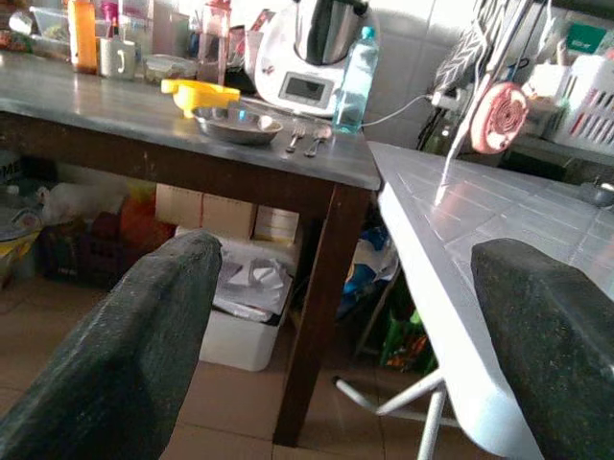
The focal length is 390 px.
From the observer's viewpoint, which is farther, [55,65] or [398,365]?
[398,365]

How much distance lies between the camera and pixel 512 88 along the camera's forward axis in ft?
2.684

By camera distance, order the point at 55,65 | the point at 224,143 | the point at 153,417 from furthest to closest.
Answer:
the point at 55,65 → the point at 224,143 → the point at 153,417

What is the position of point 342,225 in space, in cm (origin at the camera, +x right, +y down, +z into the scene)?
(5.8, 0.6, 66.7)

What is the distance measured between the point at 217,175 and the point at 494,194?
483 mm

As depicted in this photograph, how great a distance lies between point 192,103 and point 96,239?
0.752 metres

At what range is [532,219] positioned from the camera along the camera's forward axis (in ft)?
1.914

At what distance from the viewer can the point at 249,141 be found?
24.62 inches

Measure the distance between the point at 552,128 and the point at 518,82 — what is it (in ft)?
0.729

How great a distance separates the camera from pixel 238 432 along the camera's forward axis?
934 mm

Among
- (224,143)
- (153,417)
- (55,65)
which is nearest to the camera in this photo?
(153,417)

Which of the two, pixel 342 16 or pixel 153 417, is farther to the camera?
pixel 342 16

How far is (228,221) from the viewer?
118.3 cm

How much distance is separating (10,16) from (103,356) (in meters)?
1.418

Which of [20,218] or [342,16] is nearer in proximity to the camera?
[342,16]

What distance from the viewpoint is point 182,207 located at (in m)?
1.170

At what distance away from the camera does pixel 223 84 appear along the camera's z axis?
1.096 meters

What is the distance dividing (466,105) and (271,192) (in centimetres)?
60.9

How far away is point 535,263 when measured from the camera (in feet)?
0.267

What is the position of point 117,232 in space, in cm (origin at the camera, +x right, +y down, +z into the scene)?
(-61.7, 3.4, 124.5)

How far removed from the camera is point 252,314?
987 mm

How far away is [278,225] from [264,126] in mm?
556

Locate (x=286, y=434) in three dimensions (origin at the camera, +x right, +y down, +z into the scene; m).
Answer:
(-0.053, 0.508, 0.916)
